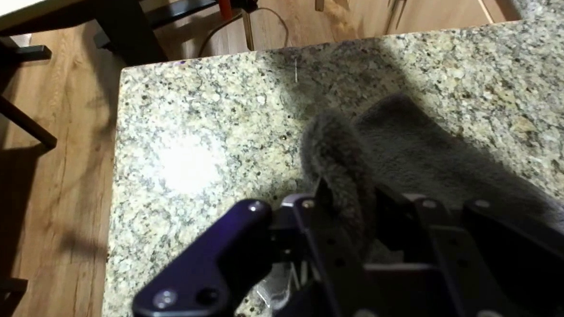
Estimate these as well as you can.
3D dist the point at (260, 27) to the point at (124, 216)	4.4 ft
camera-to-grey towel located at (423, 147) distance	1.3 ft
camera-to-point at (260, 27) distance	5.1 ft
the point at (95, 287)/the point at (124, 216) closer to camera	The point at (124, 216)
